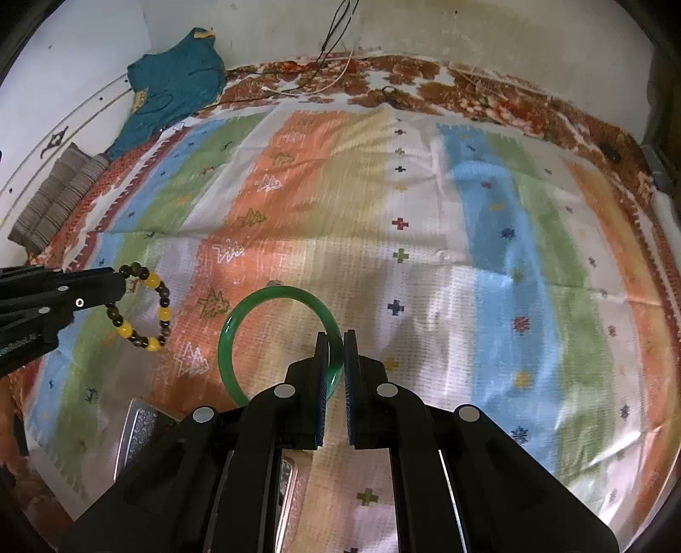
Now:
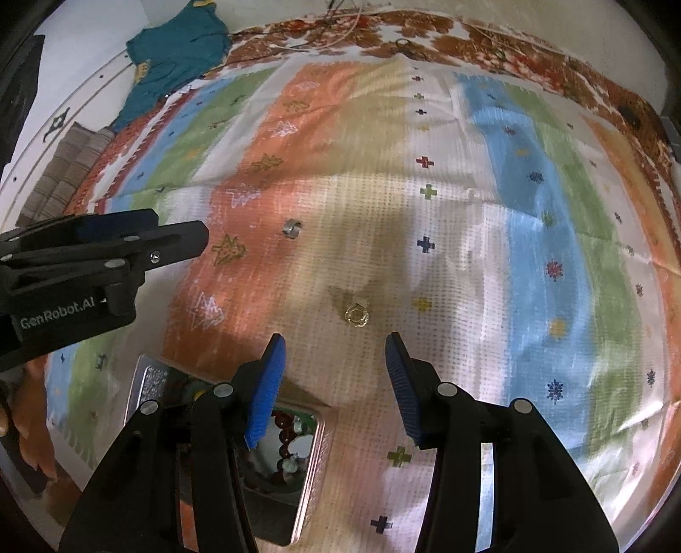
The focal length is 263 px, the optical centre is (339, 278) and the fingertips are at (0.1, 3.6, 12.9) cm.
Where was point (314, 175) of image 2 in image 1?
[294, 237]
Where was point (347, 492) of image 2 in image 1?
[322, 527]
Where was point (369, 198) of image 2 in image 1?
[345, 261]
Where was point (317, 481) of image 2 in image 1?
[293, 517]
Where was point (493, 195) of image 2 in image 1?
[463, 255]
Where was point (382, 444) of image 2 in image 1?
[352, 486]
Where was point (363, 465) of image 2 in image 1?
[335, 504]
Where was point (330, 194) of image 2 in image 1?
[309, 256]
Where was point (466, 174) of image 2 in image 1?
[439, 235]
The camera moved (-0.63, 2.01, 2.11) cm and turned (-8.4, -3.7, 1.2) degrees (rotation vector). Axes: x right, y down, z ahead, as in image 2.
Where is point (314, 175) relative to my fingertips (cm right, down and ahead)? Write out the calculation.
Match in image 1: (294, 237)
Lens distortion: too large to triangulate
Depth: about 25.4 cm
Right of the camera: about -2.6 cm
Down from the camera: about -10.5 cm
Offset = (right, down, depth) - fingertips = (-2.6, -10.5, 25.4) - (0.1, 3.6, 12.9) = (-2.7, -14.1, 12.5) cm
Between the fingers? no
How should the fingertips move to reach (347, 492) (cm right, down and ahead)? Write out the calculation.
Match in image 1: (322, 527)
Lens distortion: too large to triangulate
Depth: about 14.2 cm
Right of the camera: about 0.6 cm
Down from the camera: about 15.5 cm
Offset = (right, down, depth) - fingertips = (0.6, 15.5, 14.2) - (0.1, 3.6, 12.9) = (0.5, 11.9, 1.3) cm
Between the fingers? no
